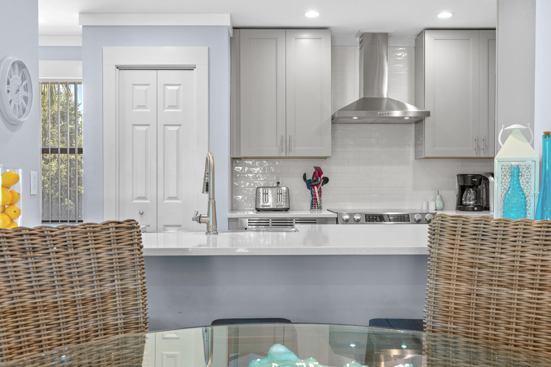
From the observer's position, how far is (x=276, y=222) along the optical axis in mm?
3398

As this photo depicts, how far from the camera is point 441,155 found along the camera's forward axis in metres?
3.68

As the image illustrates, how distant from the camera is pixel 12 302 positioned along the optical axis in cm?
87

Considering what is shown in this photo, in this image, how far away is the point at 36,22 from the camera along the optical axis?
7.57 feet

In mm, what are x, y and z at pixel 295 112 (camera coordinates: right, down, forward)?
(193, -683, 3609)

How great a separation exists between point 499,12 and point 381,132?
2204 mm

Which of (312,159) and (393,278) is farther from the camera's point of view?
(312,159)

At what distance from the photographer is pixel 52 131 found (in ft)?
13.1

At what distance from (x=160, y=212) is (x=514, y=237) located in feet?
9.41

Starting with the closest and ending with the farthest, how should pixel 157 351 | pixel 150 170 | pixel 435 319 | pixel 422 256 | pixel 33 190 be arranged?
pixel 157 351 < pixel 435 319 < pixel 422 256 < pixel 33 190 < pixel 150 170

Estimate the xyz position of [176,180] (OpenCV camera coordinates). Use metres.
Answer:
(-0.87, -0.02, 3.34)

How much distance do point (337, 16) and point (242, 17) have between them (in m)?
0.86

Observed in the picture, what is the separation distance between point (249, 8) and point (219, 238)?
2.24 m

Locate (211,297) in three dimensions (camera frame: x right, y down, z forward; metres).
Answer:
(-0.29, 0.52, 1.71)

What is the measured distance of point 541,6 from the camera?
1485 millimetres

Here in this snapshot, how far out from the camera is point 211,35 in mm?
3328

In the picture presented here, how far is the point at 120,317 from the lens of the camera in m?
1.03

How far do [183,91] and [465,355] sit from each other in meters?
3.08

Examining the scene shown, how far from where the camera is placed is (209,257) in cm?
170

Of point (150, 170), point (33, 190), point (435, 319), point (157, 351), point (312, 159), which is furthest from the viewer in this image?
point (312, 159)

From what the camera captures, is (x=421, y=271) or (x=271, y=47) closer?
(x=421, y=271)

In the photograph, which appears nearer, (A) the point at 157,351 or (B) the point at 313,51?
(A) the point at 157,351

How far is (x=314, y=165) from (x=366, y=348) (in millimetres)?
3226
